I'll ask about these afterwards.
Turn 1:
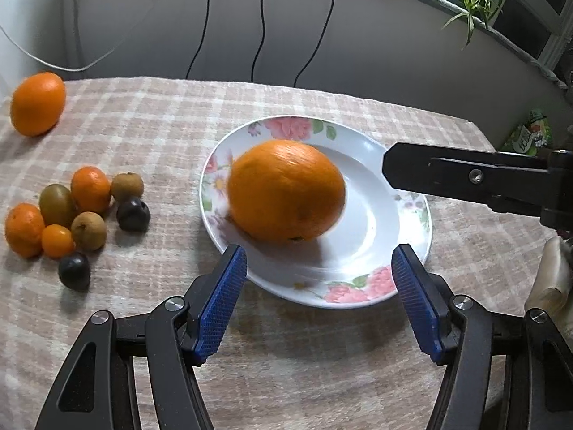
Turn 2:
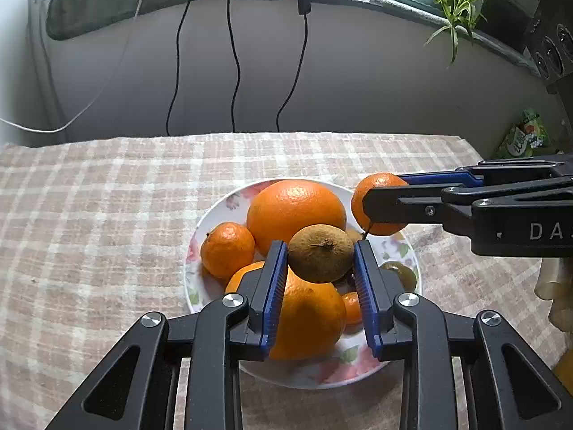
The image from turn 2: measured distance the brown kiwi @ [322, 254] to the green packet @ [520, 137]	0.838 m
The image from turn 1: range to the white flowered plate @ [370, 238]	0.214 m
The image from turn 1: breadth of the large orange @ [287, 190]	0.070 m
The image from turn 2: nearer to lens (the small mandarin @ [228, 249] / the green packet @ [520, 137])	the small mandarin
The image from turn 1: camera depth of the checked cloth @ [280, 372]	0.130 m
